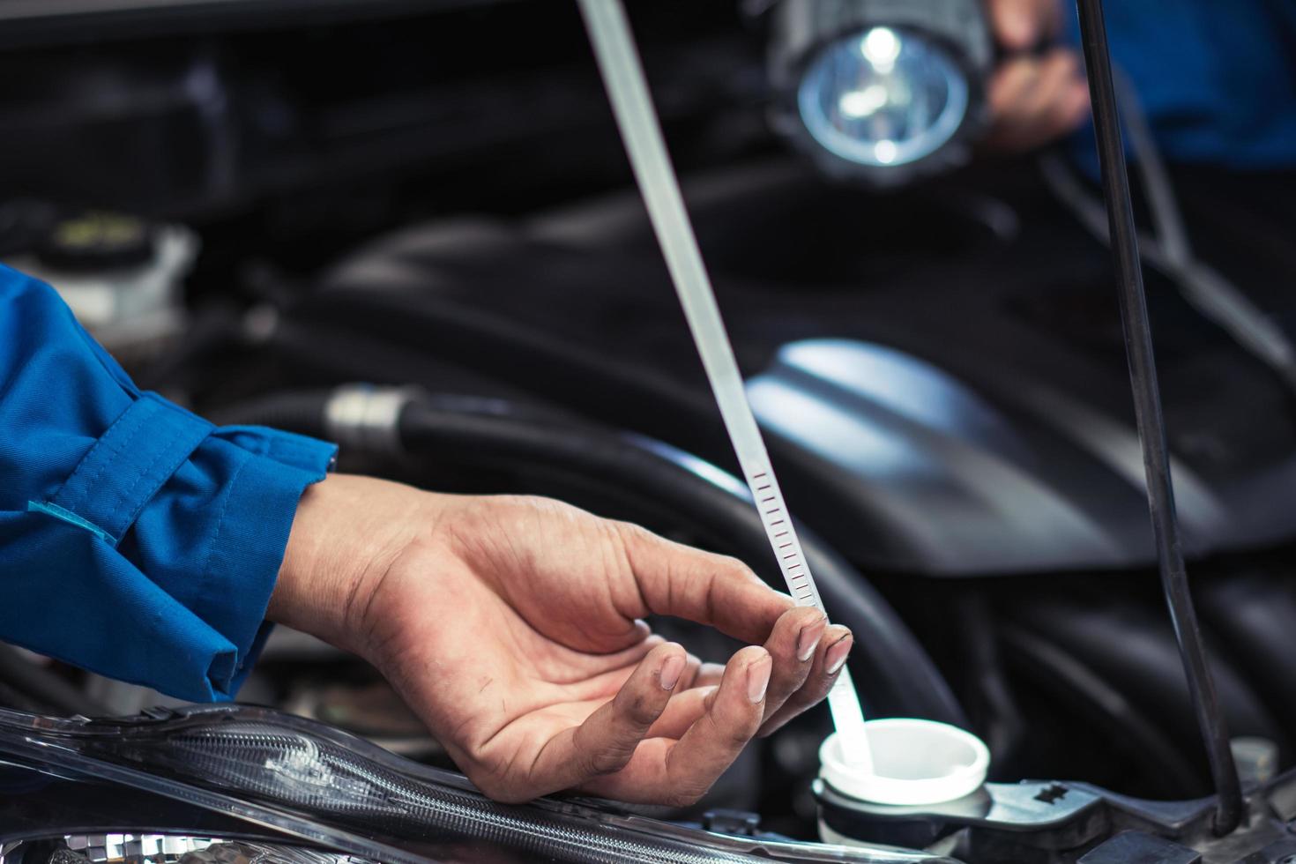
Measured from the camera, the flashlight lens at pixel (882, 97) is 95 centimeters away.
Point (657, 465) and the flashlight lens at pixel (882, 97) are 30 centimeters apart.
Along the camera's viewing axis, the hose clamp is 81 centimeters out.
